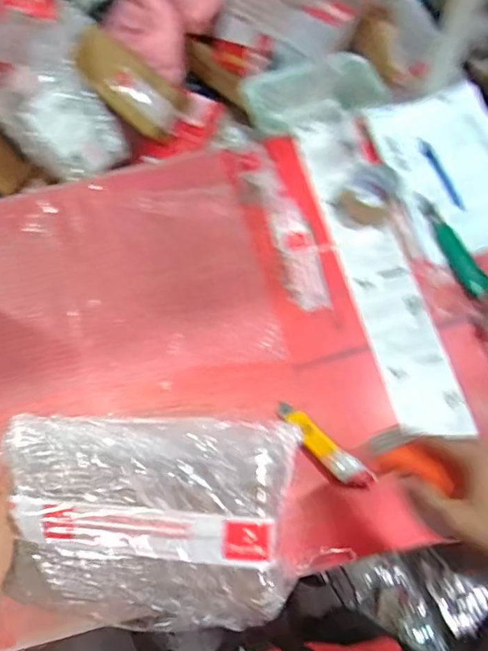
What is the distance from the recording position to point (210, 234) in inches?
34.61

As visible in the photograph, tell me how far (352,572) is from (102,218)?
1.237m

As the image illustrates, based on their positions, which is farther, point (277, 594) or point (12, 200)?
point (12, 200)

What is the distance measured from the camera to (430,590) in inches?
59.53

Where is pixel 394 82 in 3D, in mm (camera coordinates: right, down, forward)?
(387, -618, 1518)

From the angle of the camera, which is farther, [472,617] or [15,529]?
[472,617]

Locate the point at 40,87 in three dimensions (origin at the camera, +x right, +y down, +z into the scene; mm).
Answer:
(-476, -544, 1301)

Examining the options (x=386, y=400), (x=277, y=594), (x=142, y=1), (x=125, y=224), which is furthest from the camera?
(x=142, y=1)

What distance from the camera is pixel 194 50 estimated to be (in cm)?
138.6

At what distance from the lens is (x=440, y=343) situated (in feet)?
2.781

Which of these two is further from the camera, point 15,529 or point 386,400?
point 386,400

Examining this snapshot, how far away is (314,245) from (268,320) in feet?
0.507

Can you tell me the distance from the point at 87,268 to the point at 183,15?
31.42 inches

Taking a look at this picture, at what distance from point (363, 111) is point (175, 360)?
1.816 feet

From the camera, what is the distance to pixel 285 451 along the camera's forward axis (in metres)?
0.525

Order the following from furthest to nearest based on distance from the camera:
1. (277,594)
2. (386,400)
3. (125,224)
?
(125,224)
(386,400)
(277,594)

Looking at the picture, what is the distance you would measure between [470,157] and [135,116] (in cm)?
73.9

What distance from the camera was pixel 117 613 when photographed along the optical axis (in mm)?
500

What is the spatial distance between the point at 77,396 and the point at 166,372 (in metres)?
0.142

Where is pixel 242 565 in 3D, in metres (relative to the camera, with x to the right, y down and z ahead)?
(-0.001, 0.225, 0.478)

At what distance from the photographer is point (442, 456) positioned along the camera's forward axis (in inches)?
21.64

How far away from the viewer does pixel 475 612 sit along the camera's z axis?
1497mm

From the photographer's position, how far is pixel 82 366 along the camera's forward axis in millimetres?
823
